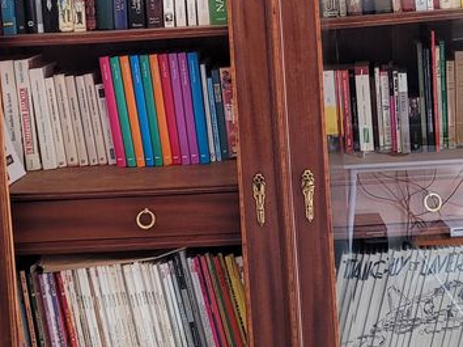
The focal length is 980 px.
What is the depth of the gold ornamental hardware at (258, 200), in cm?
182.2
